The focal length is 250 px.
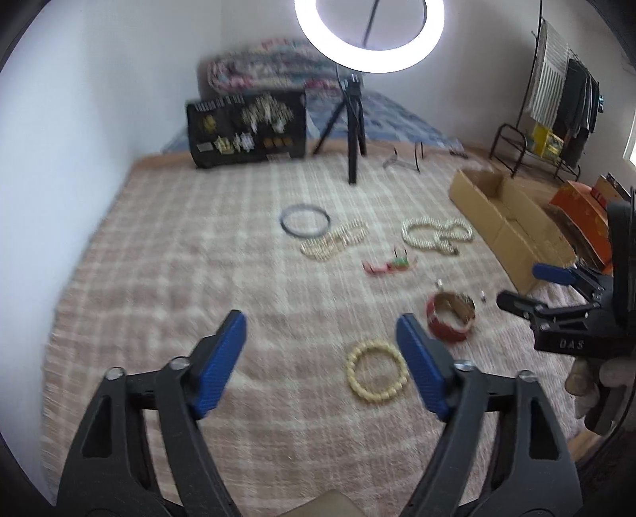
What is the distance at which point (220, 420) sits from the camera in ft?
0.531

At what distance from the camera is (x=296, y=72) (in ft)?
2.907

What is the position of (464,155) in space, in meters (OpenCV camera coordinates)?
(0.440, -0.289, 0.605)

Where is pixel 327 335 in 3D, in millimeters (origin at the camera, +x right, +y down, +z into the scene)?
(8, 83, 231)

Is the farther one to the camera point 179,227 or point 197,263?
point 179,227

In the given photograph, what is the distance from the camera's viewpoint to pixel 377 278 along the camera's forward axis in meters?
0.282

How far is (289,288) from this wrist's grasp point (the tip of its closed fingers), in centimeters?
13.9

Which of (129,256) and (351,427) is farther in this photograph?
(129,256)

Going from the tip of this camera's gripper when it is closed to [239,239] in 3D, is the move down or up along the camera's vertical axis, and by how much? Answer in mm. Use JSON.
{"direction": "up", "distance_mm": 50}

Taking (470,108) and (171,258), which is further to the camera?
(470,108)

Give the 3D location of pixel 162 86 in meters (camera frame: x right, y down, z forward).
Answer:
(-0.469, -0.493, 0.494)

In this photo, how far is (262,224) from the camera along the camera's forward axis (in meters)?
0.334

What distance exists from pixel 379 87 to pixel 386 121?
2.868ft

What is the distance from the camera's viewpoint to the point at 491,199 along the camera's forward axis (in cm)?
43.7

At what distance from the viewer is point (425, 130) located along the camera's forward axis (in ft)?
2.663

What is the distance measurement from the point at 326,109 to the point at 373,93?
0.679m

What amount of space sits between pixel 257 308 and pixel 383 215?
236mm

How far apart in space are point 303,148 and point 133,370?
467 millimetres

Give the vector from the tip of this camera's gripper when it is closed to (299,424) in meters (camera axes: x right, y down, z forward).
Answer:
(-0.017, 0.112, 0.038)

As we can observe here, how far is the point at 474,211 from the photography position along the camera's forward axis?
354mm

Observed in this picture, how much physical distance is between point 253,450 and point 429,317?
217mm

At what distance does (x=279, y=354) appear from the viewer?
21.3cm

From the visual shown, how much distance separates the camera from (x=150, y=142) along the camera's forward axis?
1.634 feet

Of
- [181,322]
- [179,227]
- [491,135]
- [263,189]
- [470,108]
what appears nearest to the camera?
[181,322]

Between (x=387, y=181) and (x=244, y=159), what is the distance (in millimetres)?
283

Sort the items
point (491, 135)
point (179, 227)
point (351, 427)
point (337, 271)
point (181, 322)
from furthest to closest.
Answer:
point (491, 135), point (179, 227), point (337, 271), point (181, 322), point (351, 427)

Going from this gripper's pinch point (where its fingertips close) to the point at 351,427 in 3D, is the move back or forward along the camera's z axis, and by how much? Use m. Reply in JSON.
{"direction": "forward", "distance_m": 0.039}
